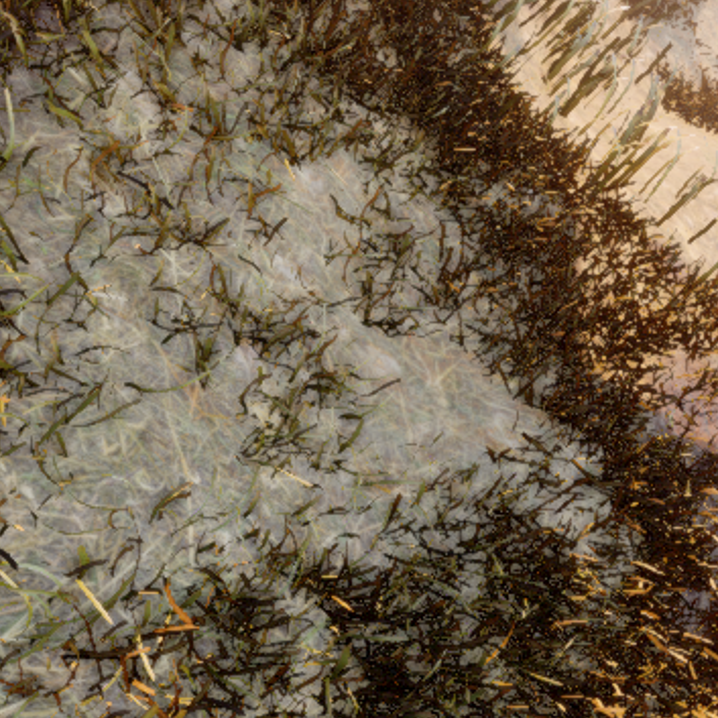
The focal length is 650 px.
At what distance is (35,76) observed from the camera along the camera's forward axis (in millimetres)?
4371

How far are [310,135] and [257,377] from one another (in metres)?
2.06

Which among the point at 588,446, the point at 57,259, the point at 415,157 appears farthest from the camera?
the point at 415,157

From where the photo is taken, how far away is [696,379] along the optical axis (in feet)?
22.3

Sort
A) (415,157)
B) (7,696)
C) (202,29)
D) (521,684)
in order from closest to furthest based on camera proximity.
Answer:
(7,696) < (521,684) < (202,29) < (415,157)

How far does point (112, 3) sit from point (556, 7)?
915cm

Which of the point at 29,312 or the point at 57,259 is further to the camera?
the point at 57,259

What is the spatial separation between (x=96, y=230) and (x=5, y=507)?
173cm

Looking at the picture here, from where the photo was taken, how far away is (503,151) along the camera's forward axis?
7307 millimetres

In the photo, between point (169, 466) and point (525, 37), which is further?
point (525, 37)

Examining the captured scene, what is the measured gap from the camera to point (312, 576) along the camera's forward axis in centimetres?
390

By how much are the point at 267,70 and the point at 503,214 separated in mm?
3107

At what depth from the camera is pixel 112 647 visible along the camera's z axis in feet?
9.28

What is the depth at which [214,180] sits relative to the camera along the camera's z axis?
15.6 feet

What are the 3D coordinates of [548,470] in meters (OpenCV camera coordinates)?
(1.63, 0.97, 5.39)

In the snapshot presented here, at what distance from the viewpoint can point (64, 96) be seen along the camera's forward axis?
439cm

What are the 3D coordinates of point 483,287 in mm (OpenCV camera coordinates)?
(1294, -696, 6735)

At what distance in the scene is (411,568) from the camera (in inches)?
162

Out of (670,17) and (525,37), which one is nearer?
(525,37)

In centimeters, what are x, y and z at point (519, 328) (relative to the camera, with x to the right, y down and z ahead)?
(165, -28, 659)

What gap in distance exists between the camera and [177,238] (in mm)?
4303

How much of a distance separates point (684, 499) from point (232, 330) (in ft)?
15.5

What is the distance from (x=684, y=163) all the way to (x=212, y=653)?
10590 mm
